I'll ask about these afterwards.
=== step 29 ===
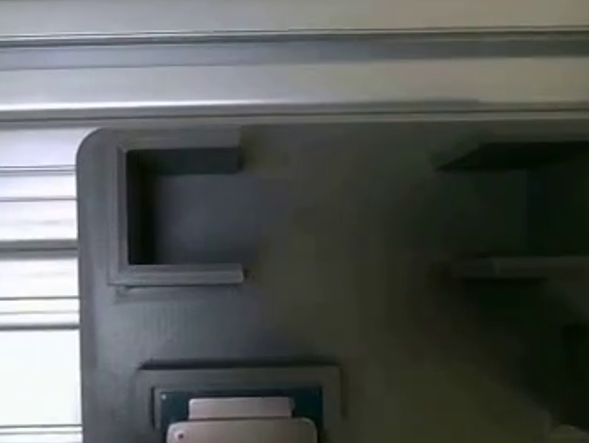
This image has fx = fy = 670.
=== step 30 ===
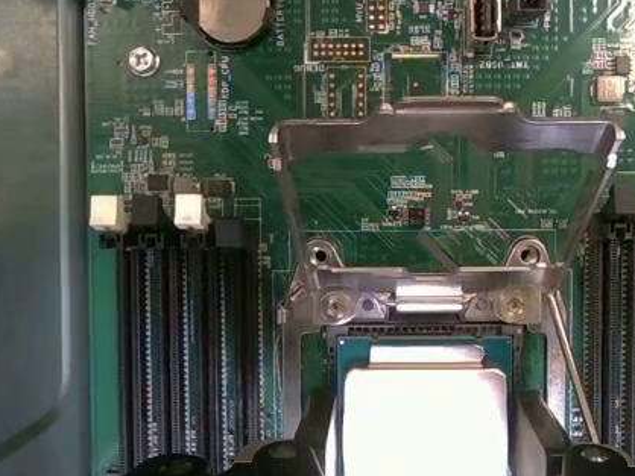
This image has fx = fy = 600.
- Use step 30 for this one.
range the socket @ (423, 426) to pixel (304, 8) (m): 0.112
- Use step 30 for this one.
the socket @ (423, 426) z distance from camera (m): 0.146
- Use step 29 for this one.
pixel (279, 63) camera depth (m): 0.212
